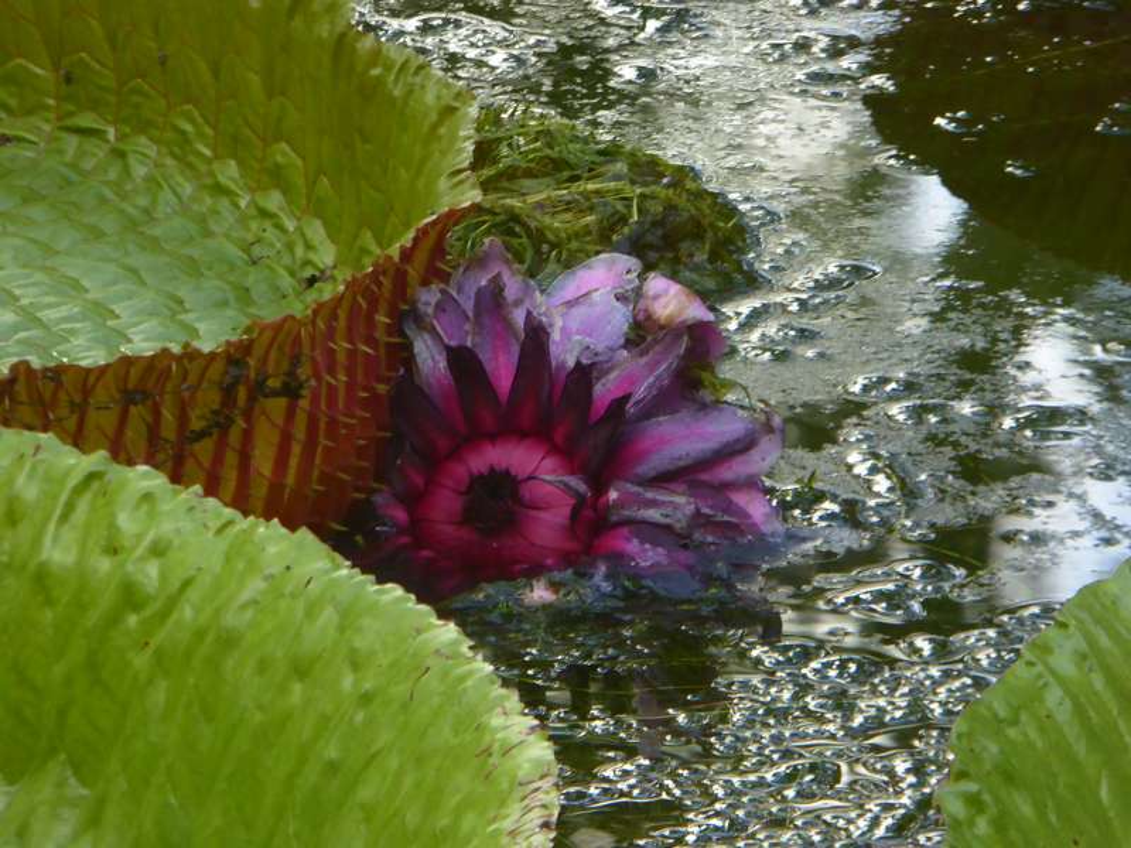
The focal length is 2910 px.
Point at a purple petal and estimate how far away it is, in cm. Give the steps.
Pixel: (680, 443)
Endpoints: (605, 469), (752, 423)
Size in pixels = sqrt((752 - 605)**2 + (469 - 423)**2) = 154 px
Real size ~ 9.5 cm
Distance = focal length * real size / size in pixels = 2910 * 9.5 / 154 = 179.5 cm
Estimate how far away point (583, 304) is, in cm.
183.3
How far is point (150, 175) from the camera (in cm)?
200.3
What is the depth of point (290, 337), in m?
1.607
